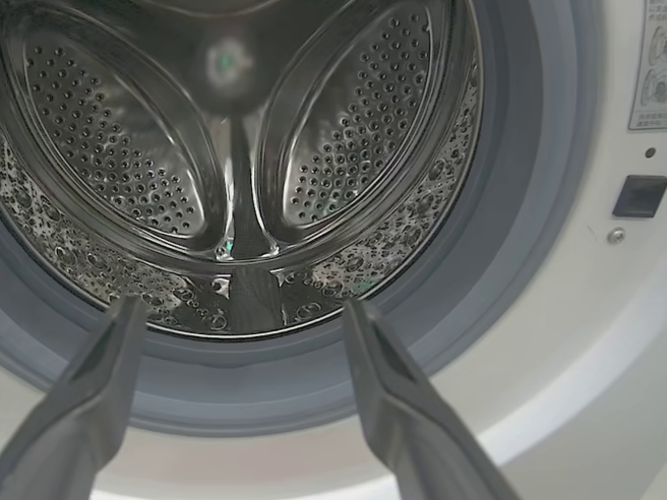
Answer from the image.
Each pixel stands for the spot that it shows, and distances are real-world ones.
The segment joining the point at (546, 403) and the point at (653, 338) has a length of 7 centimeters.
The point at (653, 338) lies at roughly 29 centimeters from the camera.
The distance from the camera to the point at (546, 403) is 32 centimeters.
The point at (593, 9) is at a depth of 21 centimeters.
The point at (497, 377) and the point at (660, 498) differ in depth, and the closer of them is the point at (497, 377).
